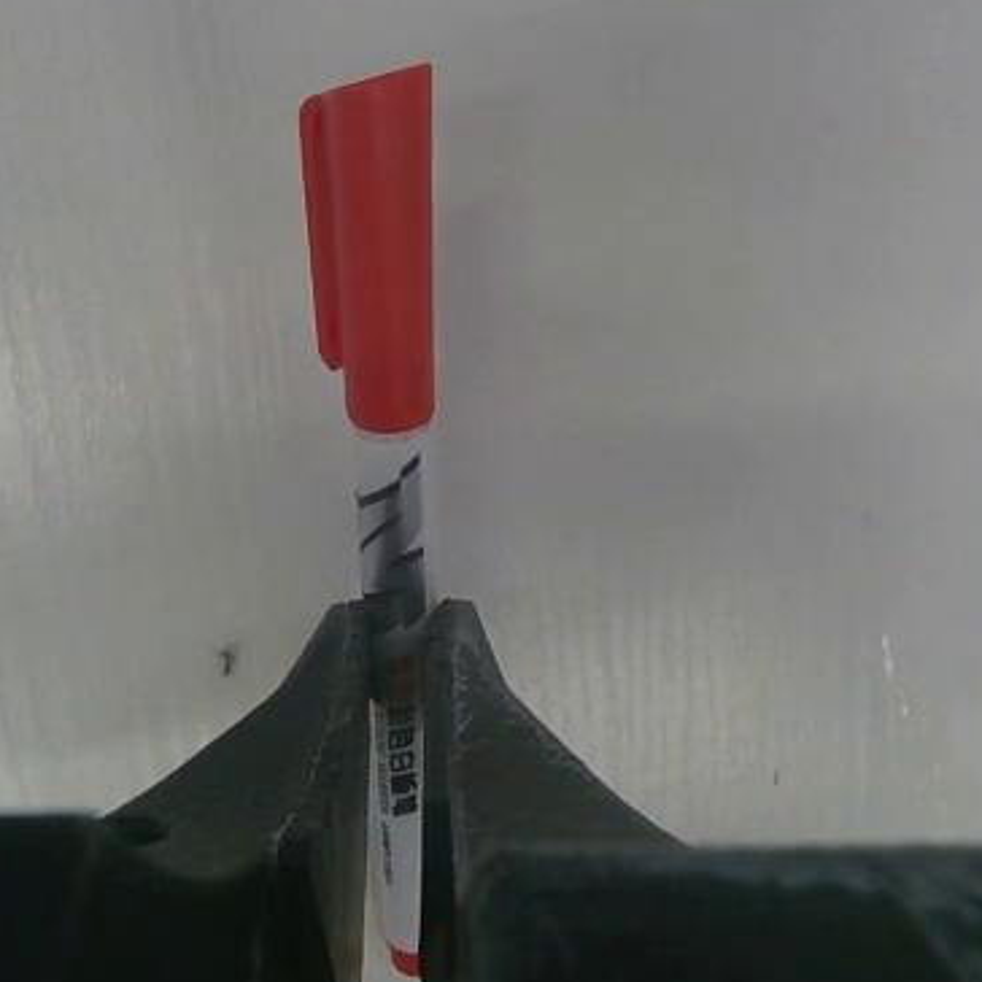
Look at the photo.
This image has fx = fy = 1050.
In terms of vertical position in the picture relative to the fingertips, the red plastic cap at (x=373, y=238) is further up.
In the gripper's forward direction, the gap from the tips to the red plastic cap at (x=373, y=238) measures 12 mm.
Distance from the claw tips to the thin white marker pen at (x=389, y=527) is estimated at 23 mm.
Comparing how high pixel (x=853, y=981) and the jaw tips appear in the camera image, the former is lower.
